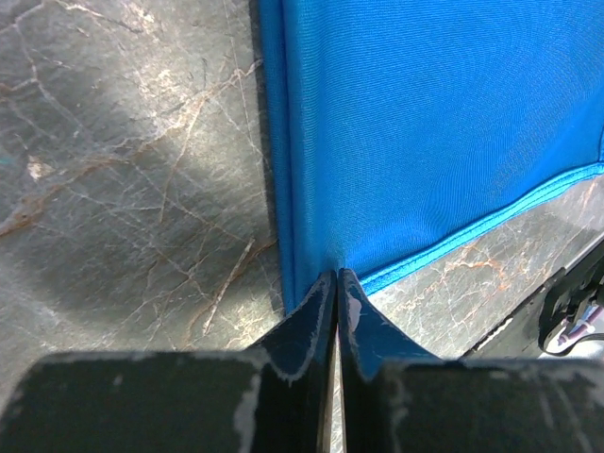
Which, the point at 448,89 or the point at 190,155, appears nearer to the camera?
the point at 190,155

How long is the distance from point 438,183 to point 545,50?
79 mm

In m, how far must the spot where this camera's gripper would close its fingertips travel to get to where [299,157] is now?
0.05

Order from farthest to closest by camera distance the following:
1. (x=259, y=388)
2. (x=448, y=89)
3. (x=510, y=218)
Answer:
(x=510, y=218)
(x=448, y=89)
(x=259, y=388)

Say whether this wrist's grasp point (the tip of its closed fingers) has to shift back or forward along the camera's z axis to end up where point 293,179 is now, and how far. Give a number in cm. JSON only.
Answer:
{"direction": "back", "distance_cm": 2.7}

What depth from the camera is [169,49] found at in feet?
0.30

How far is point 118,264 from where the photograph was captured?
0.10m

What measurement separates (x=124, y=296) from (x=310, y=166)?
0.06 meters

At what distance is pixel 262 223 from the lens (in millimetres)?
125

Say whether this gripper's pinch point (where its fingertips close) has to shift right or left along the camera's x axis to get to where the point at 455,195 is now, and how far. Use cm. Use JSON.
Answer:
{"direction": "right", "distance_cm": 5.7}

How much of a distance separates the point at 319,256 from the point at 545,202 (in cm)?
18.0

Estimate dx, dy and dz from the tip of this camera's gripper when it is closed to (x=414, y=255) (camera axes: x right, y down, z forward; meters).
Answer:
(0.038, -0.006, 0.028)

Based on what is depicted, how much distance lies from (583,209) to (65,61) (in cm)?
33.3

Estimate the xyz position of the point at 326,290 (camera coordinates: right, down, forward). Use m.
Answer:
(0.007, 0.019, 0.119)

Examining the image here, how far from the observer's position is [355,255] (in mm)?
153

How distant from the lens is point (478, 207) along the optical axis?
0.19 metres

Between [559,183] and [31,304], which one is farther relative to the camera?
[559,183]

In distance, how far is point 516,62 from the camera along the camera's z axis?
6.36 inches

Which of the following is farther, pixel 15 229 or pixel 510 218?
pixel 510 218

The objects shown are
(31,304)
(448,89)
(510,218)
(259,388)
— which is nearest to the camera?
(259,388)

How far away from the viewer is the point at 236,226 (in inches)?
4.72

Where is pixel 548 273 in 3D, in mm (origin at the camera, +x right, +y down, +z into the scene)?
(196, 37, 306)

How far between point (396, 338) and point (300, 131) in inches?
2.43

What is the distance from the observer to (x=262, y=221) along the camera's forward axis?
12.4 centimetres

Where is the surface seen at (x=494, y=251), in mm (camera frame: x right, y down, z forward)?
(112, 15, 228)

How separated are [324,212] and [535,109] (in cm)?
12.9

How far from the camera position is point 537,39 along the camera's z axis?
0.16 metres
